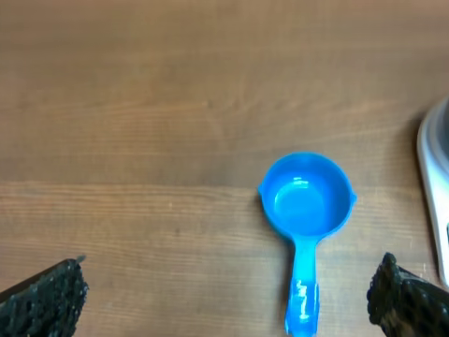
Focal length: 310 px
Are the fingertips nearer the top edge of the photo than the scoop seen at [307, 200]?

No.

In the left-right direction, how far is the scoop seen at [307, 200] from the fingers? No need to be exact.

The side offset from the fingertips to the scoop seen at [307, 200] works out to 8 cm to the right.

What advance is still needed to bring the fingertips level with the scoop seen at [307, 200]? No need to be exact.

The remaining forward travel before the fingers are even with the scoop seen at [307, 200] is 22 cm.

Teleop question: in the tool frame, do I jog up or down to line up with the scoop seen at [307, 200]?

In the end effector's frame, pointing straight at the scoop seen at [307, 200] requires the gripper to move down.

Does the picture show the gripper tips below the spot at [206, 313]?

No.

